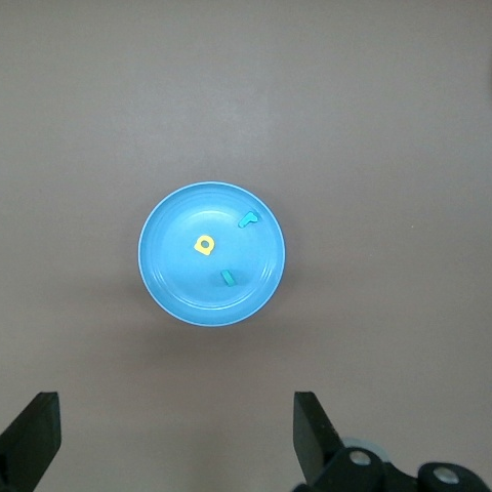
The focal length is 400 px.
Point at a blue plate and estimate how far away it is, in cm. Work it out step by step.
Location: (212, 241)
Edges: (138, 254), (284, 254)
Size in the image = 284 − 138 = 146 px
True size ≈ 19.6 cm
Depth = focal length × true size / size in the image = 400 × 19.6 / 146 = 53.7 cm
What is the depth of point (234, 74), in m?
0.52
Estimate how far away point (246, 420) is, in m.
0.59
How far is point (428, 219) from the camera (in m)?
0.55
